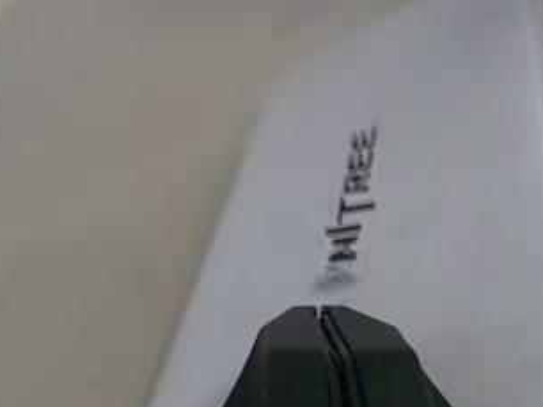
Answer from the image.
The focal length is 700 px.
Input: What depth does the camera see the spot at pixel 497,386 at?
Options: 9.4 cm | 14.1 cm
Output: 9.4 cm
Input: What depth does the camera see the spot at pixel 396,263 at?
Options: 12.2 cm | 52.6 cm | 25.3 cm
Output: 12.2 cm
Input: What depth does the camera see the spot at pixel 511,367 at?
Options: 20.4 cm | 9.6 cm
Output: 9.6 cm
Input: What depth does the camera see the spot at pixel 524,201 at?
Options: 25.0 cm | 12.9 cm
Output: 12.9 cm
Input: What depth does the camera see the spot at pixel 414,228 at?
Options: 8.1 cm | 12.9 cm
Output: 12.9 cm
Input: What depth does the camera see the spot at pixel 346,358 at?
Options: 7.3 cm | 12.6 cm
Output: 7.3 cm
